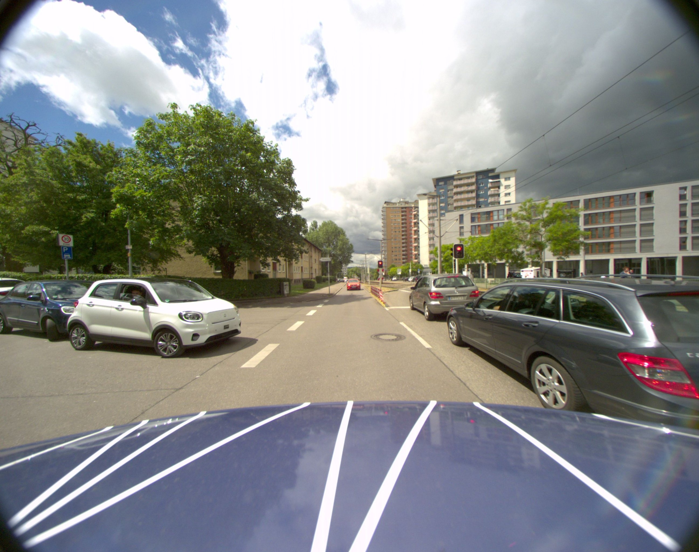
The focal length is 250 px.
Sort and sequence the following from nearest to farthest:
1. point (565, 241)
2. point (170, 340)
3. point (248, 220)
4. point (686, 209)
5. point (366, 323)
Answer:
1. point (170, 340)
2. point (366, 323)
3. point (248, 220)
4. point (565, 241)
5. point (686, 209)

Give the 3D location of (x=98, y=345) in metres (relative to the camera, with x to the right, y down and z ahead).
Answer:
(-5.22, 1.38, 5.08)

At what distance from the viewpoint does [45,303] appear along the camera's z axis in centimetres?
637

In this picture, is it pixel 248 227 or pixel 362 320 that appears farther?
pixel 248 227

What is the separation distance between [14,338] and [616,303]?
43.3 ft

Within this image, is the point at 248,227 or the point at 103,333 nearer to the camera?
the point at 103,333

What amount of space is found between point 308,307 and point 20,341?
9.64m

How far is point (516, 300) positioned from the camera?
338 cm

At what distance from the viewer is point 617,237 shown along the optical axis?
44.7 metres

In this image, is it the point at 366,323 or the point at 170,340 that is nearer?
the point at 170,340

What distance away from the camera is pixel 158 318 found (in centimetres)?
474

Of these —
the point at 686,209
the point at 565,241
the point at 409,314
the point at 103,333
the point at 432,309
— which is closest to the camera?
the point at 103,333

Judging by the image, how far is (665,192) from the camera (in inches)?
1646

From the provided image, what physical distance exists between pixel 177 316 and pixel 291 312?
22.9 ft

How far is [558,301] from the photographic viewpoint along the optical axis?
2.77 metres

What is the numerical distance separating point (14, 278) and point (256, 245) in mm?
12821

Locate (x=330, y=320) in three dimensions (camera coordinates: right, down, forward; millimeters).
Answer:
(-795, 1612, 9577)

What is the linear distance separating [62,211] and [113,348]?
1634cm

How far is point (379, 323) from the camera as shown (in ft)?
28.5

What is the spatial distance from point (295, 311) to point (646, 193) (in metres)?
65.3

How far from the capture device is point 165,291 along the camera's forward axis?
5962 mm

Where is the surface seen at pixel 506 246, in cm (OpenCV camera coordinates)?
(1571, -323, 2485)

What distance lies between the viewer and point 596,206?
4607 cm
